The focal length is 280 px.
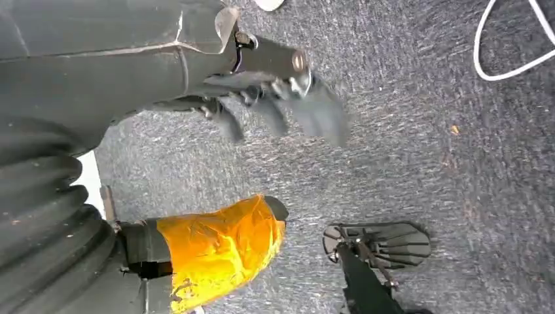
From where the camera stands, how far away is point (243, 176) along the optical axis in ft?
2.51

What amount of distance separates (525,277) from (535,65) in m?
0.35

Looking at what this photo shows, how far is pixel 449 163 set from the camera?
1.694ft

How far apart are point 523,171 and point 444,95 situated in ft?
0.58

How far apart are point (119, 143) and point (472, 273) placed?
3.642 feet

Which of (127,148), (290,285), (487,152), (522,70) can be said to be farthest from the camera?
(127,148)

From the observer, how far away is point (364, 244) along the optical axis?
1.937 ft

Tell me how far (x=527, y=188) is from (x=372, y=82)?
0.32 m

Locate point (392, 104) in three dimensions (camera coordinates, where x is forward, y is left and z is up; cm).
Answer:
(55.4, -21.2, 11.4)

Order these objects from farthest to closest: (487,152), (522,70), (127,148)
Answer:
1. (127,148)
2. (487,152)
3. (522,70)

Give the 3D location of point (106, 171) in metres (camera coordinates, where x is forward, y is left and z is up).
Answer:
(1.100, 0.700, -0.035)

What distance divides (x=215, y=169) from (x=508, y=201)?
0.67 m

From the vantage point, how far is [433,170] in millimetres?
532

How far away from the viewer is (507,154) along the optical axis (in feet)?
1.54

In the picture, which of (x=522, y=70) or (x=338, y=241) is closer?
(x=522, y=70)

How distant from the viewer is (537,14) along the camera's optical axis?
0.43m

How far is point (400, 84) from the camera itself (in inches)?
21.28

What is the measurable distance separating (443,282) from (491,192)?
0.663 feet

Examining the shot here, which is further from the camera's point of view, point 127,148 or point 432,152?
point 127,148

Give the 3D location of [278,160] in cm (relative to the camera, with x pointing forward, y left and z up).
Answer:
(70.2, 1.5, 0.4)

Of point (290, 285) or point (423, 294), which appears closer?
point (423, 294)

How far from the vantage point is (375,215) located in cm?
60.3

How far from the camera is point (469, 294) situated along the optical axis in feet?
1.75
